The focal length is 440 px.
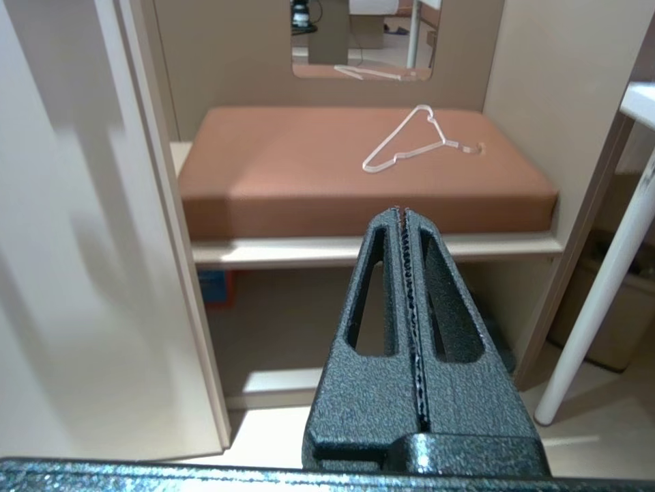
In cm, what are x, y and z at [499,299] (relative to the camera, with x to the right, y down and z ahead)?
(41.6, 13.0, 104.6)

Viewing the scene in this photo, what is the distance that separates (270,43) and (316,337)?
0.695 metres

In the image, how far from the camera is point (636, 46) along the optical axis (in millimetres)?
592

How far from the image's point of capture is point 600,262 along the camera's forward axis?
96.5 centimetres

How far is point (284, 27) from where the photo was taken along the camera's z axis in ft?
3.268

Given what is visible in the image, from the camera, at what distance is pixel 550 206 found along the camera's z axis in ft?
2.596

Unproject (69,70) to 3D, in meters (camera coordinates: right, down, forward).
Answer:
(-0.272, -0.186, 0.483)

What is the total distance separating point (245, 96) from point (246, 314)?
538mm

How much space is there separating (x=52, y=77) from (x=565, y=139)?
0.772 metres

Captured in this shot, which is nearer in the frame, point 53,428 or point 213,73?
point 53,428

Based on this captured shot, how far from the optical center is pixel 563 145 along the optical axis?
0.772 meters

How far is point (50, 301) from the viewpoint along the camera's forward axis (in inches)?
25.52

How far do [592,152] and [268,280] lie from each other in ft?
2.774

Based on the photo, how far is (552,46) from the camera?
2.613ft

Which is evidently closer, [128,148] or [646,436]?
[128,148]

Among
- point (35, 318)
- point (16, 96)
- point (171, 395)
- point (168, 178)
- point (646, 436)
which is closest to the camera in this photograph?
point (16, 96)

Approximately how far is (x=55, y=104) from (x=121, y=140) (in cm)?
7.2

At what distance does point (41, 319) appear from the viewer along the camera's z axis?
66.6 centimetres

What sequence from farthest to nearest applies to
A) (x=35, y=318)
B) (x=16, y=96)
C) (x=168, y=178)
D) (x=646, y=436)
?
(x=646, y=436), (x=35, y=318), (x=168, y=178), (x=16, y=96)

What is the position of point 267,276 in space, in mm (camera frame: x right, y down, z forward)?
(-167, 85, 1251)

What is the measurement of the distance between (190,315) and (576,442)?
2.772ft

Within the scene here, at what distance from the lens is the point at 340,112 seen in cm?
106.2

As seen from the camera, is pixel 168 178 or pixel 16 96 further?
pixel 168 178
